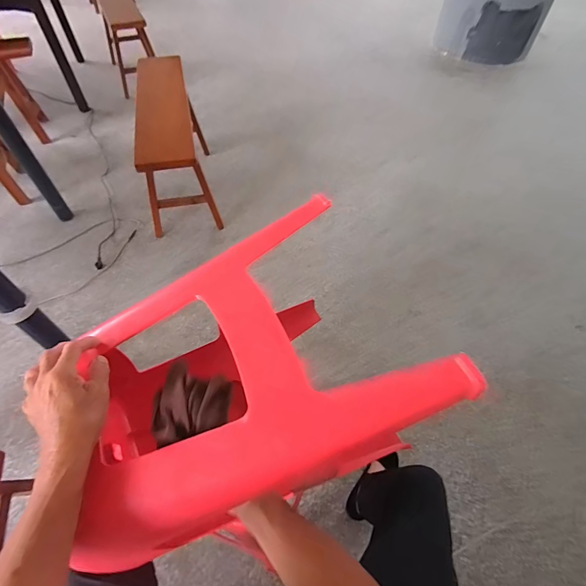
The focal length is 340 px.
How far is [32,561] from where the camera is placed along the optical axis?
0.288m

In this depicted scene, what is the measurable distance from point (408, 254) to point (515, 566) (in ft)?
4.053

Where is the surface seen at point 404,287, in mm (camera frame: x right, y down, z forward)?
(521, -23, 1588)

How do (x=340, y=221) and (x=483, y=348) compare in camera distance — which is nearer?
(x=483, y=348)

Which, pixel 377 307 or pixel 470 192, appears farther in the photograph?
pixel 470 192

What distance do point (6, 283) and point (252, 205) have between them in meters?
1.244

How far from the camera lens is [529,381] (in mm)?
1278

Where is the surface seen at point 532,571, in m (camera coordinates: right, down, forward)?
(0.681, 0.793, 0.971)

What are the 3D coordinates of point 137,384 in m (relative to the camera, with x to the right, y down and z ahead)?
(-0.296, 0.173, 0.647)

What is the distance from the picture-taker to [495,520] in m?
1.029

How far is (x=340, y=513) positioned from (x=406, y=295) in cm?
92.6

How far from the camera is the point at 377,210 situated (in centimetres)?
192.6

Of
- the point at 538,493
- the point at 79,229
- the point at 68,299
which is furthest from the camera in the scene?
the point at 79,229

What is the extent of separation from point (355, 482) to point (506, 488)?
19.30 inches

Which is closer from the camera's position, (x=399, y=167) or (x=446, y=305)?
(x=446, y=305)

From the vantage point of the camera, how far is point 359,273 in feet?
5.384

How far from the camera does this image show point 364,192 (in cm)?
200.9

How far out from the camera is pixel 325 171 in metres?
2.120

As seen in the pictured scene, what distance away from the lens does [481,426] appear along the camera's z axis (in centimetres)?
121.4

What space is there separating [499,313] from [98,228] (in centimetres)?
195.5

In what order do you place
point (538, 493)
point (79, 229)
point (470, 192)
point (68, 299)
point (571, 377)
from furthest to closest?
1. point (470, 192)
2. point (79, 229)
3. point (68, 299)
4. point (571, 377)
5. point (538, 493)

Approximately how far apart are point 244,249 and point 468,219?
1.785 m

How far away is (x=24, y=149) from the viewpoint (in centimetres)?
146.2
